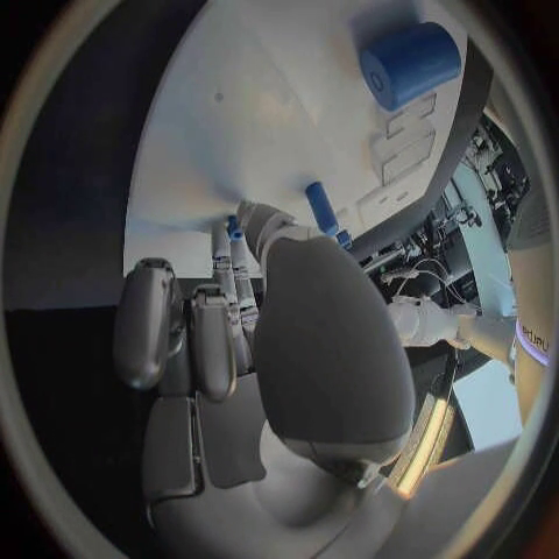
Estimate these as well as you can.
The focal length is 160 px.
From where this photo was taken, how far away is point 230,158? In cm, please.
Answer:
It's about 8 cm away.
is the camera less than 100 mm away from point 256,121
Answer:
yes
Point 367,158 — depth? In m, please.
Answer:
Around 0.12 m.
